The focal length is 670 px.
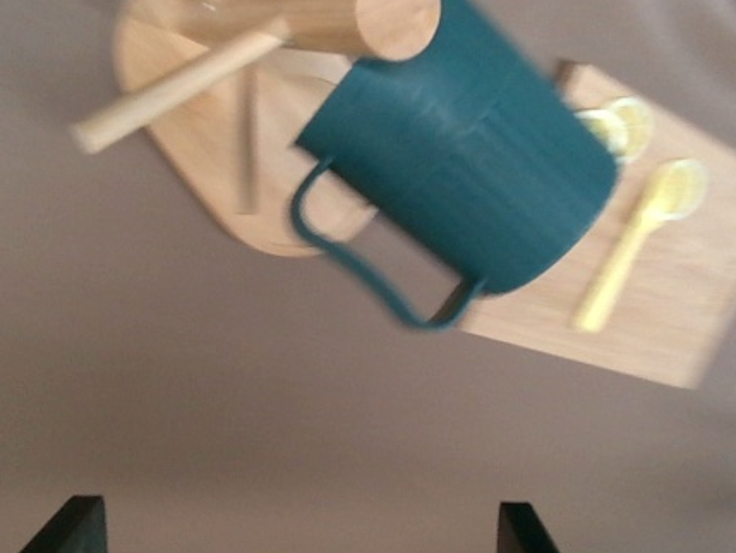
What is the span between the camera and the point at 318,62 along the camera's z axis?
45.3 cm

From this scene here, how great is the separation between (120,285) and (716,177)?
0.550 metres

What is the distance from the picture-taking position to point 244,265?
48.7 cm

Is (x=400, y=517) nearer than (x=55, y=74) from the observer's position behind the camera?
No

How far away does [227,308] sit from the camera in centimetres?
49.3

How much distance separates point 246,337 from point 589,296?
323 mm

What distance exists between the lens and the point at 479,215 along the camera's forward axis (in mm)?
225

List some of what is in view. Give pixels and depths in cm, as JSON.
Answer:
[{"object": "cup", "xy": [469, 177], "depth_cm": 21.7}]

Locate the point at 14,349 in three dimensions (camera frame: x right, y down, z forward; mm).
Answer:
(-238, 49, 436)

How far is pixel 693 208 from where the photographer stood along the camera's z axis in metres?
0.645

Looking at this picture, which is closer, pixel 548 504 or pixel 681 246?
pixel 681 246

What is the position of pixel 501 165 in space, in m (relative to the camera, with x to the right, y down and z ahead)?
(0.043, -0.036, 0.217)

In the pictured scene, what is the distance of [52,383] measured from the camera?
45.4cm

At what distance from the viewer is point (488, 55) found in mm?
205

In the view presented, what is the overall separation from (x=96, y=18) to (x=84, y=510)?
1.132 feet

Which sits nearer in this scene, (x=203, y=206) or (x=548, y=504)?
(x=203, y=206)

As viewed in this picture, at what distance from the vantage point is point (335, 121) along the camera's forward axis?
0.695 ft

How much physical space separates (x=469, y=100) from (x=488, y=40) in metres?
0.019
